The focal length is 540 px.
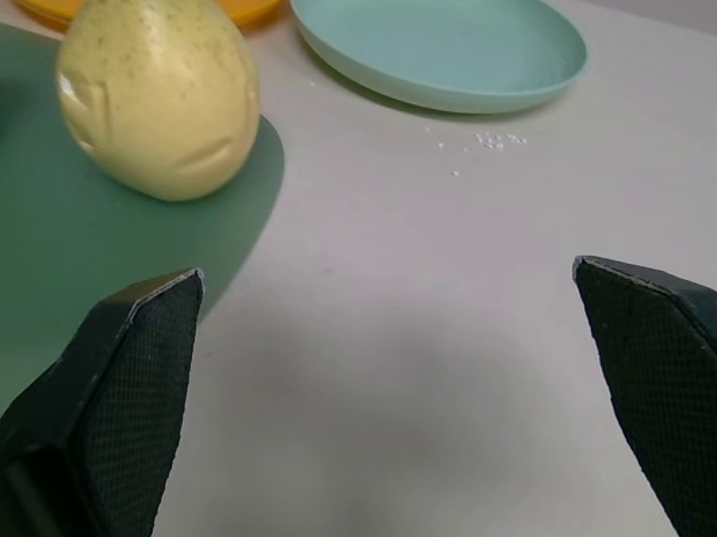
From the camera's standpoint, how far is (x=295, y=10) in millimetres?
321

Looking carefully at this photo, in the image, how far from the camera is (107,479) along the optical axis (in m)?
0.062

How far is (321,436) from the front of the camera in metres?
0.164

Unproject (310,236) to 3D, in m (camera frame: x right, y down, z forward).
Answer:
(-0.020, -0.014, 0.221)

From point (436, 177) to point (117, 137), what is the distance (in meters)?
0.148

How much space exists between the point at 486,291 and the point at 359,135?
11.2 cm

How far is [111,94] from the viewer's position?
17.3 cm

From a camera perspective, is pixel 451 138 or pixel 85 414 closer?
pixel 85 414

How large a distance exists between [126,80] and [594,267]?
0.153 m

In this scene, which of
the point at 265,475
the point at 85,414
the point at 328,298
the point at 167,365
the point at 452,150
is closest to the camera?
the point at 85,414

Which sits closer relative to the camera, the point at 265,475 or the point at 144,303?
the point at 144,303

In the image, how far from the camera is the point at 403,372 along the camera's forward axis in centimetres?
18.5

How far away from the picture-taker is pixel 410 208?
24.5 cm

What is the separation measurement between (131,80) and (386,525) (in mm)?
158

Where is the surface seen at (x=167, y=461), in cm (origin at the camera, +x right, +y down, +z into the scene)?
(-2.9, 2.9, 8.0)

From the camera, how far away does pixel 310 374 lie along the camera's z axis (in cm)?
17.8

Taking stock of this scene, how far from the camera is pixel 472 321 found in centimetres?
20.5

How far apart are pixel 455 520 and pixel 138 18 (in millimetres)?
181

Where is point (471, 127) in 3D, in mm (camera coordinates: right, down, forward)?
(63, -79, 301)

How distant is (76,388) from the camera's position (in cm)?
6.0

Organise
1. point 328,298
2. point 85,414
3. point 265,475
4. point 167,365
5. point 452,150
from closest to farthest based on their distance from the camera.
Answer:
1. point 85,414
2. point 167,365
3. point 265,475
4. point 328,298
5. point 452,150

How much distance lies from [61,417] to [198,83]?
0.474 ft
